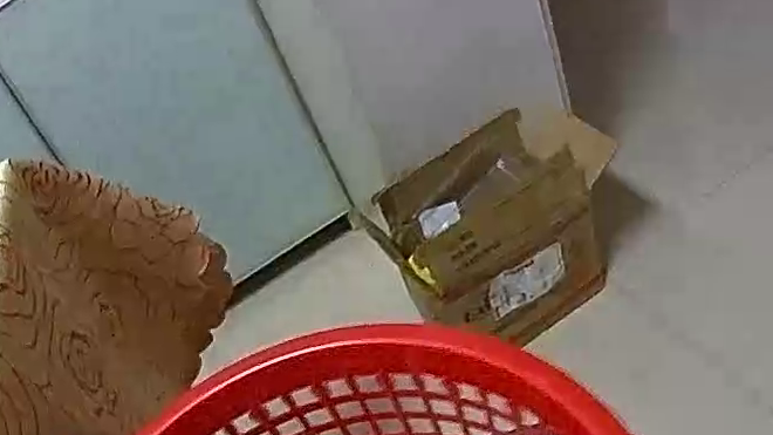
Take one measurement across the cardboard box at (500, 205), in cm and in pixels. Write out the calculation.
Real size ≈ 29.9 cm
Edge pixels: (456, 144), (575, 306)
Size in pixels = √((575 - 456)² + (306 - 144)²) = 201 px
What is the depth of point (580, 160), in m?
0.974
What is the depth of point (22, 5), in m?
0.835
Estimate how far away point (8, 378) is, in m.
0.319
